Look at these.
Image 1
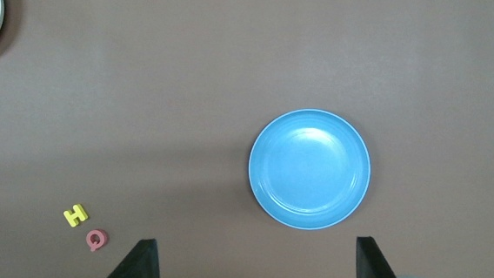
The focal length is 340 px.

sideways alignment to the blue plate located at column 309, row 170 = right by 63mm
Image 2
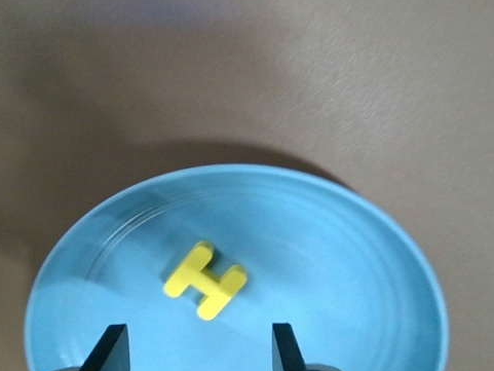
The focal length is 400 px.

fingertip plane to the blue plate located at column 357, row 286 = 32mm
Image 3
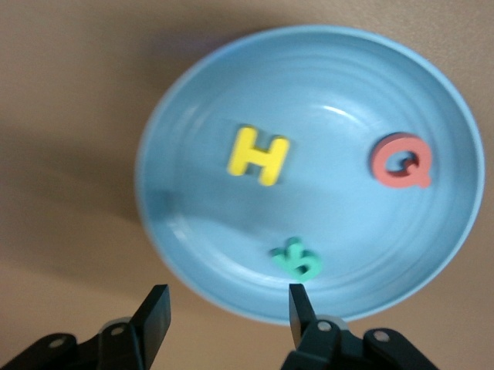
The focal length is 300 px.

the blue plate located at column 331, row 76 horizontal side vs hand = right
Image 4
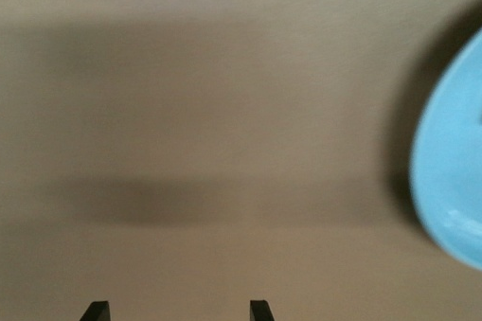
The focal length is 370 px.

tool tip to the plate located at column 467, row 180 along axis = 81mm
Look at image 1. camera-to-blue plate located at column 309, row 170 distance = 567mm
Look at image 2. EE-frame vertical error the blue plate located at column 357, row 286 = up by 11mm
